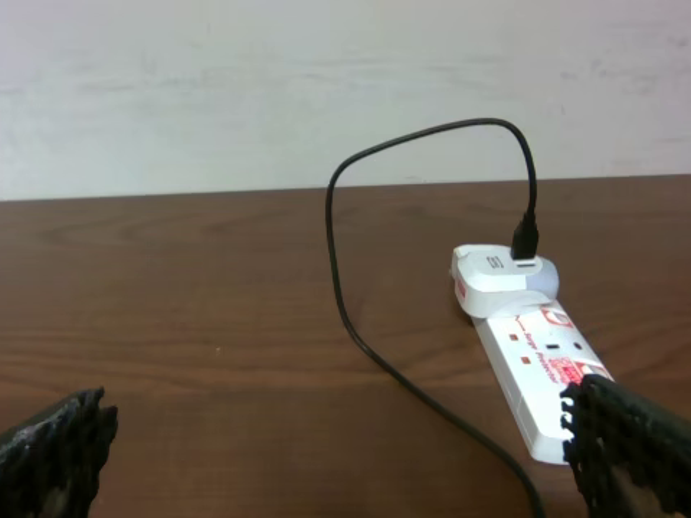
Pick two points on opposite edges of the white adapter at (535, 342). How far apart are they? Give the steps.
Physical span ≈ 6.1 cm
Edge pixels: (491, 364), (573, 325)
Span in pixels = √((573 − 491)² + (364 − 325)²) = 91 px
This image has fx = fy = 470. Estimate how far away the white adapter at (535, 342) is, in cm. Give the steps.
Distance from the camera = focal length × physical span / span in pixels = 470 × 6.1 / 91 = 31.5 cm
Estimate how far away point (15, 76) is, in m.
0.55
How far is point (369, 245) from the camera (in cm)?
47.7
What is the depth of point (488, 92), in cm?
55.0
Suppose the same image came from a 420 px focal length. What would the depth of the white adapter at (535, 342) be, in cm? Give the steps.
Distance from the camera = focal length × physical span / span in pixels = 420 × 6.1 / 91 = 28.2 cm
